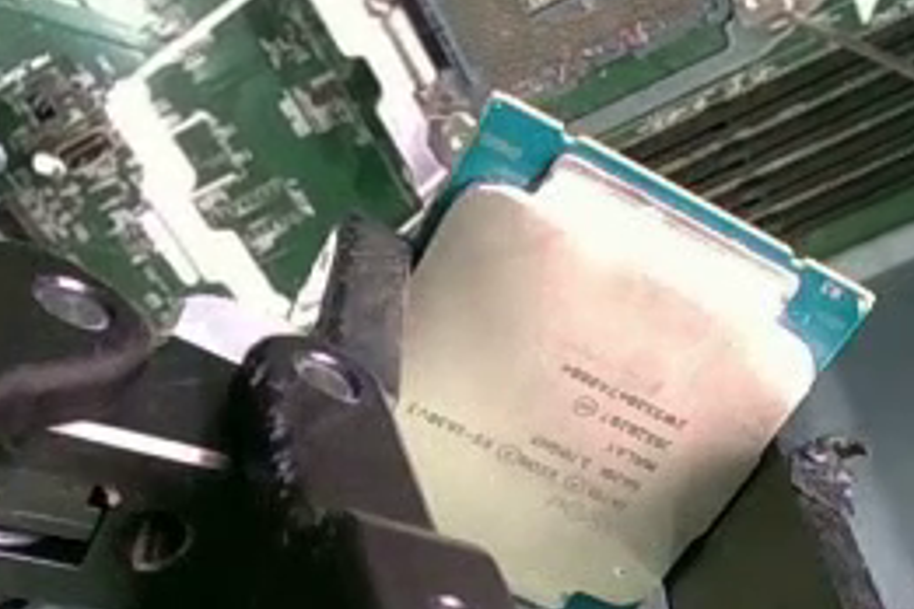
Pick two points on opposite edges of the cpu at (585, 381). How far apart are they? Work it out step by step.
True size ≈ 4.2 cm
Endpoints: (410, 282), (748, 474)
Size in the image = sqrt((748 - 410)^2 + (474 - 282)^2) = 389 px
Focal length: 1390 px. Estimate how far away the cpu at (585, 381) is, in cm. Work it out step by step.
Distance from the camera = focal length * true size / size in the image = 1390 * 4.2 / 389 = 15.0 cm
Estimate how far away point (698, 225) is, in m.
0.140
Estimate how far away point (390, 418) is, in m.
0.111
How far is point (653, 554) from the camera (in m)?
0.157
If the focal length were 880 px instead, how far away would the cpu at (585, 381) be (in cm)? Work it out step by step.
Distance from the camera = focal length * true size / size in the image = 880 * 4.2 / 389 = 9.5 cm
